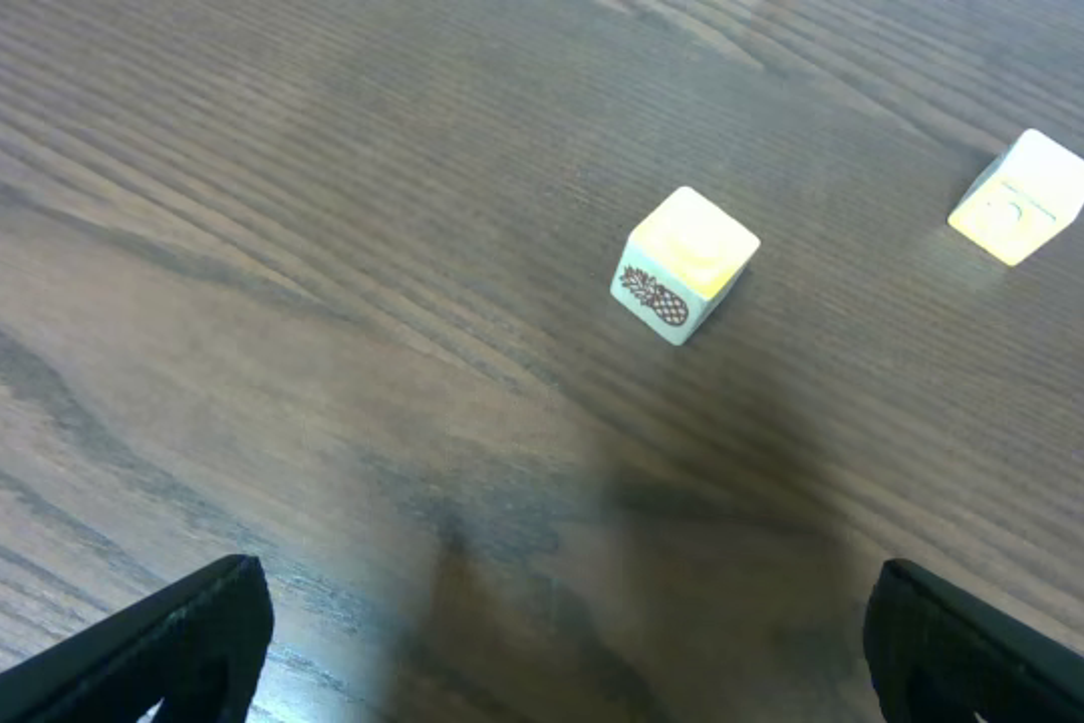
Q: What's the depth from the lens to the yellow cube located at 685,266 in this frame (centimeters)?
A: 18.2cm, roughly.
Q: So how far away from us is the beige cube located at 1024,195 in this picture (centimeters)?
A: 21.9cm from the camera.
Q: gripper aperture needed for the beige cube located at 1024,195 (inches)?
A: About 1.3in, judging by the image.
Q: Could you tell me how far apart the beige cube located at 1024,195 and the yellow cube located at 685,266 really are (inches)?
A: ~5.2in
